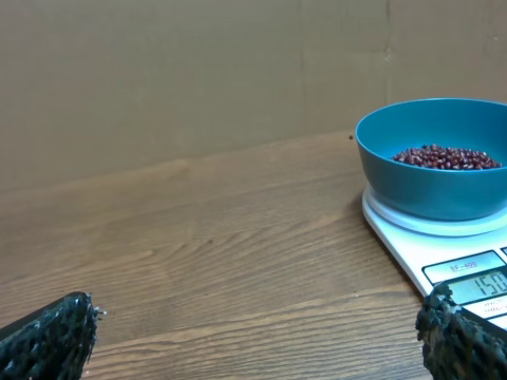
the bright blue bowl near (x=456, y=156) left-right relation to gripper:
right
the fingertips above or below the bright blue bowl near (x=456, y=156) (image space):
below
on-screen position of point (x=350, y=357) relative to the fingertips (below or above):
below
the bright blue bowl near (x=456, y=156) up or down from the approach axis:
down
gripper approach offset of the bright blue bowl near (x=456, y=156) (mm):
270
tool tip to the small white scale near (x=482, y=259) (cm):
26.4
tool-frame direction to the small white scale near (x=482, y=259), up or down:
down
